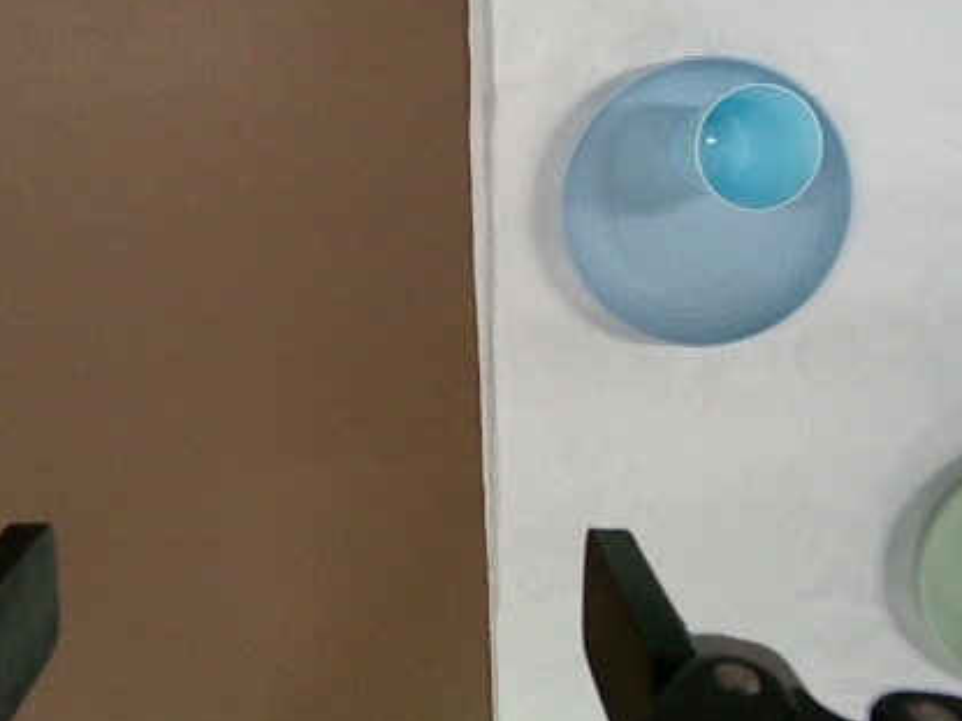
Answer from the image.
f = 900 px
(1) Find the cup. Give the pixel, then the depth in inches.
Solution: (759, 144), 23.4 in
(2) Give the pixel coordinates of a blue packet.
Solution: not in this picture
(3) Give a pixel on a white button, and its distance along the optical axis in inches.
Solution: can't see any white button
(4) the plate at (659, 246), width
Solution: approx. 7.9 in
